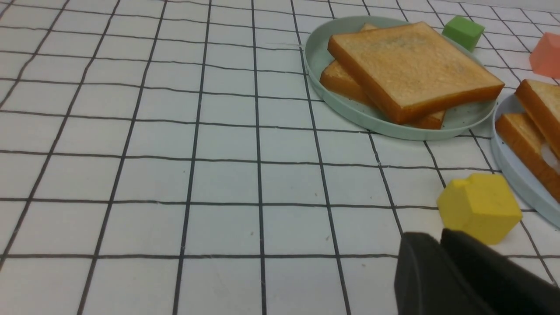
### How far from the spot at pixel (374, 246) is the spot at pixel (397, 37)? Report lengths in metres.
0.23m

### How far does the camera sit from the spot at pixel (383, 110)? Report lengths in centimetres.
33cm

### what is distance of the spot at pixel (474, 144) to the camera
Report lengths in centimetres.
35cm

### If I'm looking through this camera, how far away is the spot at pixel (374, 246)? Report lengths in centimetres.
26cm

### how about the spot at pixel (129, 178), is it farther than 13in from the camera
no

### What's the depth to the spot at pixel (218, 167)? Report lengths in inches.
11in

